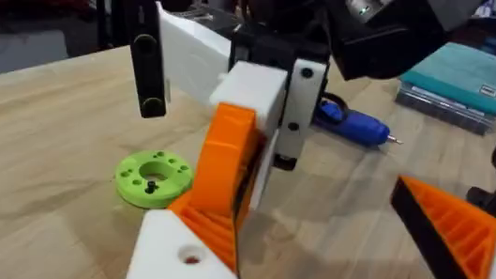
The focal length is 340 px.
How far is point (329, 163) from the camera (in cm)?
51.3
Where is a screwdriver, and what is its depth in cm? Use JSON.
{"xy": [368, 135], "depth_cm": 55.6}
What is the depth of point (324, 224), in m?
0.409
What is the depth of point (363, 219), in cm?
42.8
